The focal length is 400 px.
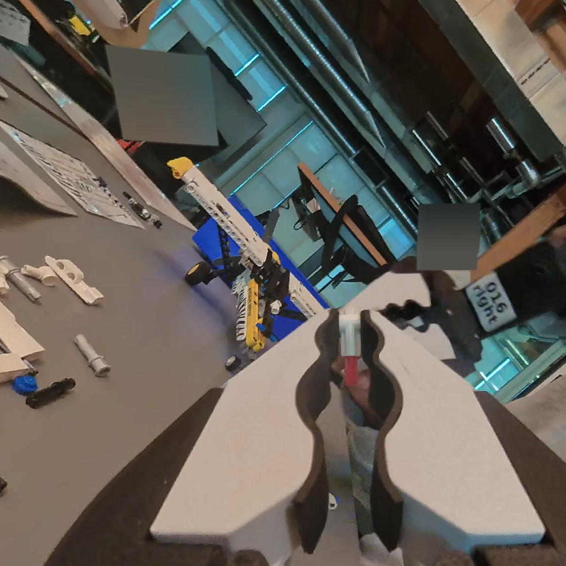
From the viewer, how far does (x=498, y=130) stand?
2.913 metres

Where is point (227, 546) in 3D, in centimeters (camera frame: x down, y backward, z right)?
(4.2, -6.0, -0.8)

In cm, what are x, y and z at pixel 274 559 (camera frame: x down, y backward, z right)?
(4.9, -6.5, -0.1)

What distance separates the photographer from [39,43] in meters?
2.402

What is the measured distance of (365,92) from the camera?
5.066 m

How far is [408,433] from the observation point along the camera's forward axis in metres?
0.075

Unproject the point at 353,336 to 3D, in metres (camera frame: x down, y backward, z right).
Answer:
(0.020, -0.134, 0.025)

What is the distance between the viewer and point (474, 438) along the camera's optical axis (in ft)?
0.234

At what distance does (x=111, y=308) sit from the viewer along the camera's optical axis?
29.1 centimetres

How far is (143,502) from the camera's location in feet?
0.225

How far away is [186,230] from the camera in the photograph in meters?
0.805

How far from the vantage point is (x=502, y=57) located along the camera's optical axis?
250.9cm
